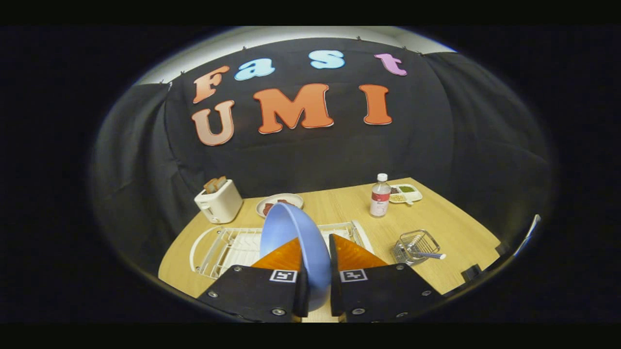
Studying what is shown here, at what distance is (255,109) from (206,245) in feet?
2.221

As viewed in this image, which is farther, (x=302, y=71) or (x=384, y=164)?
(x=384, y=164)

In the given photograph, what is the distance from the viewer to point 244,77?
0.550 m

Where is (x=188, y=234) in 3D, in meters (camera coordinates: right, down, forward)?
(-0.526, 0.261, 0.477)

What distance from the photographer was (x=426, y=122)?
63.9cm

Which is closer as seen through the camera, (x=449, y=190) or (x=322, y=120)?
(x=322, y=120)

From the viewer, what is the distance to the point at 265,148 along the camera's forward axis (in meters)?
0.708

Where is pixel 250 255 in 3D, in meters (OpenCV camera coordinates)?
(-0.184, 0.247, 0.388)

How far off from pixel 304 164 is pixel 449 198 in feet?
3.465

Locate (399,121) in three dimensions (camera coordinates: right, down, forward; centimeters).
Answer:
(41.6, -33.1, 64.9)

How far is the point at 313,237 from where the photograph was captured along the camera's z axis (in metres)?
0.118

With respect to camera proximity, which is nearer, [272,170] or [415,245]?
[415,245]

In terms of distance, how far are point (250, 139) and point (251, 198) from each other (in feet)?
1.181

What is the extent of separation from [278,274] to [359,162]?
724 millimetres

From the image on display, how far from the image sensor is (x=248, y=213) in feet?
2.074

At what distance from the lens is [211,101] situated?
1.940 ft

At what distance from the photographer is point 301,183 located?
783 mm

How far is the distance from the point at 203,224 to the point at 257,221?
0.278 meters

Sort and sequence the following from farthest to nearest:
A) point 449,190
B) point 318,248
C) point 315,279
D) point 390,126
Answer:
1. point 449,190
2. point 390,126
3. point 318,248
4. point 315,279

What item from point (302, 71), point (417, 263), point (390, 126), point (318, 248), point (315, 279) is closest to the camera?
point (315, 279)

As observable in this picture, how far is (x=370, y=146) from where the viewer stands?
27.72 inches

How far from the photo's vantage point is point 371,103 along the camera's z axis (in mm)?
617

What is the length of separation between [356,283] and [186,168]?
1096 mm
